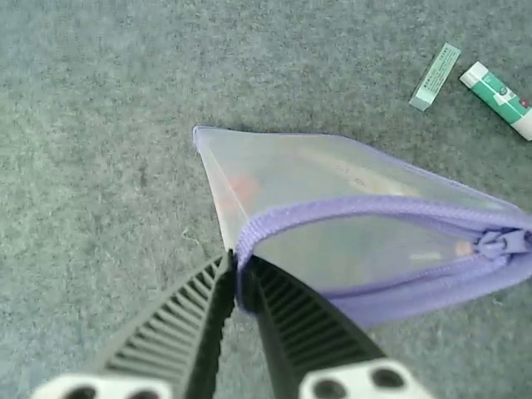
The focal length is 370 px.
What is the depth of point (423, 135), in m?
0.336
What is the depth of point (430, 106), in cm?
34.1
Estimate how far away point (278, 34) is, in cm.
34.7
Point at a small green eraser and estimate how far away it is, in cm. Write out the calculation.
Position in the image: (435, 76)
Opposite edges: (426, 72), (444, 82)
Size in the image = sqrt((444 - 426)^2 + (82 - 72)^2) = 21 px
True size ≈ 1.8 cm
Distance from the camera = focal length * true size / size in the image = 370 * 1.8 / 21 = 31.7 cm
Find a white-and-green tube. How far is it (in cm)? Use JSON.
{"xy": [499, 87], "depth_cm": 32.8}
